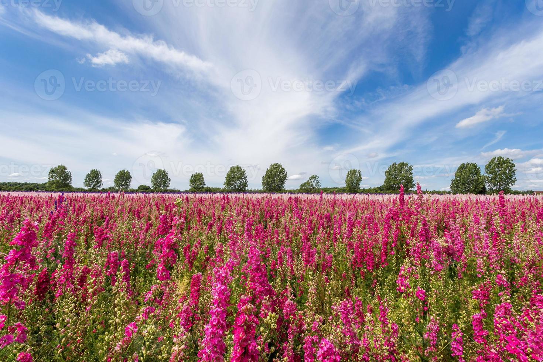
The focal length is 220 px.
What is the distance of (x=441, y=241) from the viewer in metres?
4.92

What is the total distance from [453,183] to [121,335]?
72.4m

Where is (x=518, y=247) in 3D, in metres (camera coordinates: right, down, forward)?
(6.16, 1.66, 5.38)

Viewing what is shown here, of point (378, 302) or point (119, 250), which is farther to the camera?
point (119, 250)

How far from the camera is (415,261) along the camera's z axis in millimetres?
4328

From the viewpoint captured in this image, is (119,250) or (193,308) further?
(119,250)

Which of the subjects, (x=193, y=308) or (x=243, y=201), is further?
(x=243, y=201)

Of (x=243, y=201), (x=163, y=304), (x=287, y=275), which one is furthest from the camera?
(x=243, y=201)

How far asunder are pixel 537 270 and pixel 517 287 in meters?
0.96

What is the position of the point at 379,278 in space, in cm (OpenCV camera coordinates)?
(267, 243, 535)

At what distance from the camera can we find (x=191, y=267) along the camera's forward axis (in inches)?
233

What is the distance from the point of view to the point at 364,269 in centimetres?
579

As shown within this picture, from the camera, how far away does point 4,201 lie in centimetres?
1750

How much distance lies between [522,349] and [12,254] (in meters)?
5.73

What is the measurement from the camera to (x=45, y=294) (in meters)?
3.70

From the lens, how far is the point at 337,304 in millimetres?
3430

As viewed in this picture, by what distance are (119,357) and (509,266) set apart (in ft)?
25.9

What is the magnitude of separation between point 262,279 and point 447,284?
15.1ft

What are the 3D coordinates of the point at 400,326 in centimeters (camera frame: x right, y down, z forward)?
(225, 253, 375)

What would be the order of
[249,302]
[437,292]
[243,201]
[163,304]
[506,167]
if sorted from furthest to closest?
[506,167] → [243,201] → [437,292] → [163,304] → [249,302]

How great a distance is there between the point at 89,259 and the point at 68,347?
3903mm

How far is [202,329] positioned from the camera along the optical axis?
3.10m

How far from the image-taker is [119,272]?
4168 mm
